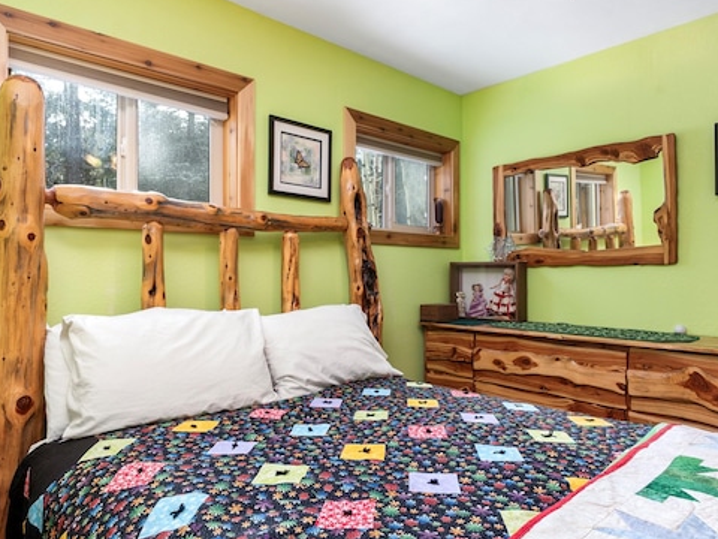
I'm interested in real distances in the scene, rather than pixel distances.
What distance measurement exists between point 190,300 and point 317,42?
5.12 feet

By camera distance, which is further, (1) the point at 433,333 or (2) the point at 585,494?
(1) the point at 433,333

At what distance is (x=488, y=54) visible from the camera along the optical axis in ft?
9.30

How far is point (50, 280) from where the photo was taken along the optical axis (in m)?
1.79

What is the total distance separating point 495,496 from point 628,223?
86.9 inches

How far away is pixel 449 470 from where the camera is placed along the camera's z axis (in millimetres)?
1129

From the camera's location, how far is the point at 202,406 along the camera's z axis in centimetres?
161

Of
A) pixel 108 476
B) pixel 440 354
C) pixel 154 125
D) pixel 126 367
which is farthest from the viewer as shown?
pixel 440 354

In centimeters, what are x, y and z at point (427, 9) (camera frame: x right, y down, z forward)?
(33, -127, 236)

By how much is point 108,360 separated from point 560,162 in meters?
2.64

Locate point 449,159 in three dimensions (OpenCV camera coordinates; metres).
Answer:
(0.64, -0.78, 3.40)

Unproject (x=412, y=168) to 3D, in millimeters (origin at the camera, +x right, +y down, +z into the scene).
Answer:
(372, -707, 3362)

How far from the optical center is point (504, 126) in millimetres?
3241

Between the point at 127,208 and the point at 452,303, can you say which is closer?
the point at 127,208

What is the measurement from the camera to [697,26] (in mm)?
2432

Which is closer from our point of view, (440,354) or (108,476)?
(108,476)

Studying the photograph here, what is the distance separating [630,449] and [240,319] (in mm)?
1393

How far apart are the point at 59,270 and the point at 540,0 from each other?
7.86 feet

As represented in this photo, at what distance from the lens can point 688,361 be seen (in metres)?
2.03

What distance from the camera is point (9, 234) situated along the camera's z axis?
155cm

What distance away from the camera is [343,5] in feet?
7.61

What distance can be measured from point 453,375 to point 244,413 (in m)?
1.58

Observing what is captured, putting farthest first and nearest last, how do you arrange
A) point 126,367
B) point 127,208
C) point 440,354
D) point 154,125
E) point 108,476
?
point 440,354 > point 154,125 > point 127,208 > point 126,367 > point 108,476
